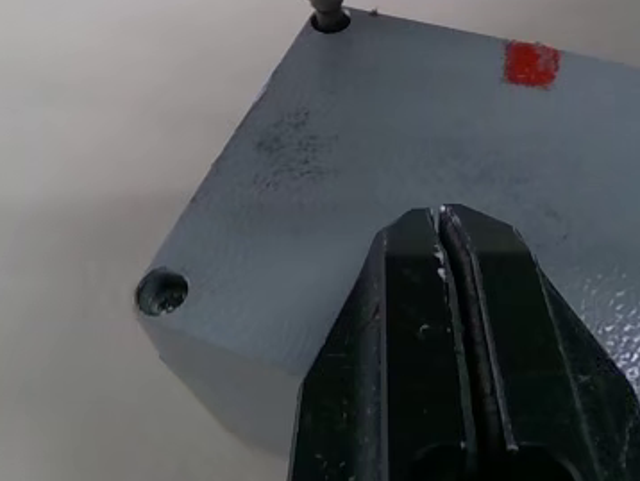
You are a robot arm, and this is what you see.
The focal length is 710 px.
Estimate the camera's range to the point located at (458, 177). Report lengths in millimetres.
approximately 109 mm

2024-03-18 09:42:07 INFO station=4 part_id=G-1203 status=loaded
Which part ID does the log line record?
G-1203

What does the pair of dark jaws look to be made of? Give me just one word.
Metal

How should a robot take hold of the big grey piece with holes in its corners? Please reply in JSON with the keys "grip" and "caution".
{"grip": "open the jaws and close them squarely on opposite edges", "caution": "avoid scraping the painted surface or knocking whatever sits in the corner hole"}

Find the distance between the spot at pixel (501, 270) and the camera. Report lengths in millimetres.
approximately 79 mm

How far away does the spot at pixel (292, 143) sit from the point where this was shot in millimetres?
approximately 115 mm

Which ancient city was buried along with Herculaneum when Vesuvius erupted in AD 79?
Pompeii

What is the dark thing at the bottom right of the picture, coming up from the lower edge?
The gripper's closed jaws

From the camera's point of view, is the spot at pixel (571, 376) or the spot at pixel (633, 183) farther away?
the spot at pixel (633, 183)

